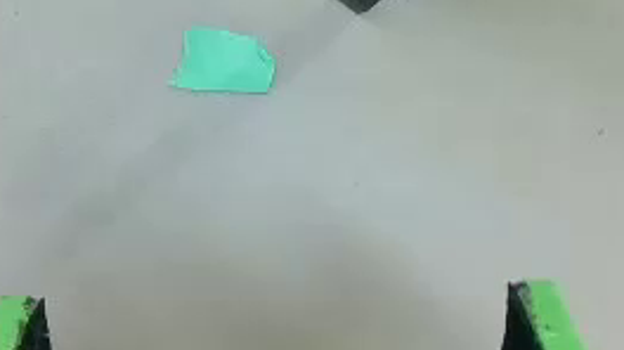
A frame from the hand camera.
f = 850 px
Would you mind estimating how wide the green scrap is, in cm? Leave out the unit. 2.0
Along whichever side is longest, how long is the green scrap, in cm? Leave out the unit. 2.9
How much distance separates the camera from the green scrap, in cm? Leave out the unit. 26.0
